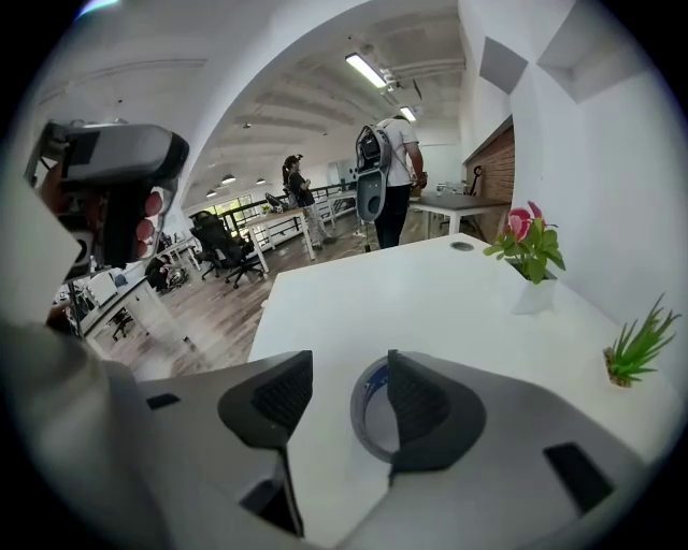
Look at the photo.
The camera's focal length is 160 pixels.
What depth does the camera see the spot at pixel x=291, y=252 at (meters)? Roughly 2.855 m.
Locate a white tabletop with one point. x=366, y=302
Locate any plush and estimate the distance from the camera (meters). I can't tell, because I don't see any plush.
